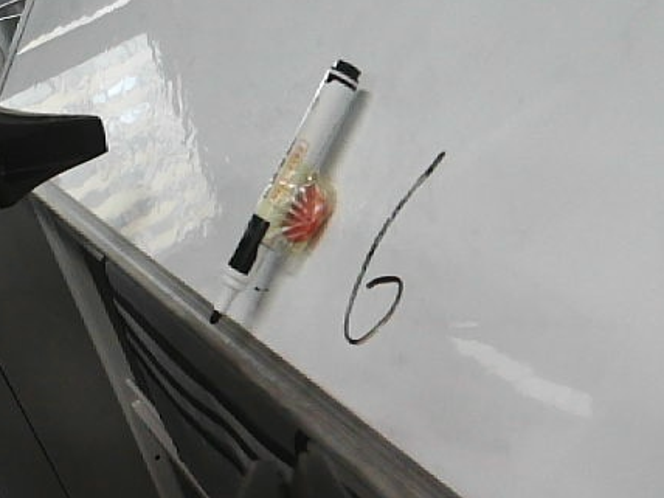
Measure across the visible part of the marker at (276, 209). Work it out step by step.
Actual span ~ 13.6 cm
Edges: (218, 320), (352, 66)
Apparent span = sqrt((352 - 218)**2 + (320 - 66)**2) = 287 px
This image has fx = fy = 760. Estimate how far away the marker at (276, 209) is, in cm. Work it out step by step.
Distance from the camera = focal length * actual span / apparent span = 760 * 13.6 / 287 = 36.0 cm
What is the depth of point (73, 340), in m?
1.166
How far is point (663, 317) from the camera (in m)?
0.232
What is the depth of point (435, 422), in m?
0.287
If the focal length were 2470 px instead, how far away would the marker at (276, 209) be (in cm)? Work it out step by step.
Distance from the camera = focal length * actual span / apparent span = 2470 * 13.6 / 287 = 117.0 cm
